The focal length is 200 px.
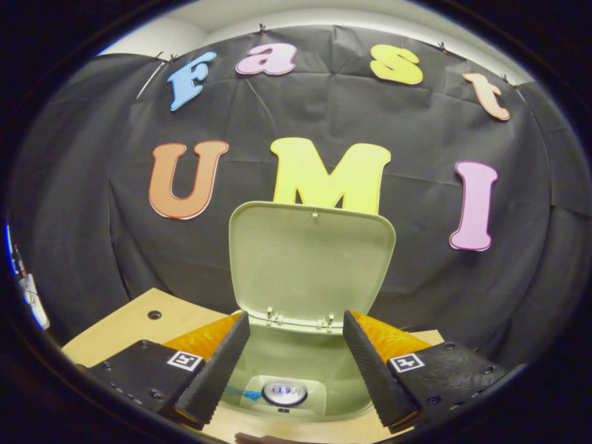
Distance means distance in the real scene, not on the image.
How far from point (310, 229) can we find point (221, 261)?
0.485 meters

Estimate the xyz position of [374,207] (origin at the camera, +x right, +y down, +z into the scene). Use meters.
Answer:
(0.214, -0.046, 0.511)

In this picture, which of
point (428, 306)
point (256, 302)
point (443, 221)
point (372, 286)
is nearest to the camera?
point (372, 286)

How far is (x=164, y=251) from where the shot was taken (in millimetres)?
604

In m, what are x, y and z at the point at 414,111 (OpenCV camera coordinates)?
(0.358, -0.388, 0.428)

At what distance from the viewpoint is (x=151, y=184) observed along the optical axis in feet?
1.867

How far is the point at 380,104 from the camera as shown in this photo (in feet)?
1.487

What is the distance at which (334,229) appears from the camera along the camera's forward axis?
0.200 meters

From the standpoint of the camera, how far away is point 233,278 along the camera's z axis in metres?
0.240

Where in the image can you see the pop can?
(285, 392)

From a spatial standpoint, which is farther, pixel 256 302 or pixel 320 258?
pixel 256 302

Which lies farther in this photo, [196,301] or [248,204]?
[196,301]

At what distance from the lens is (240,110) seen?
1.738 feet

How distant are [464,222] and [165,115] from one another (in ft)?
3.713

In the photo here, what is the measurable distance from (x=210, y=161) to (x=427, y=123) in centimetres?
69.0

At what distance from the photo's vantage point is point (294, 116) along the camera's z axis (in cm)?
51.4

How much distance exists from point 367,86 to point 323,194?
0.435 metres

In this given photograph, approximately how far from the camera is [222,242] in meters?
0.585
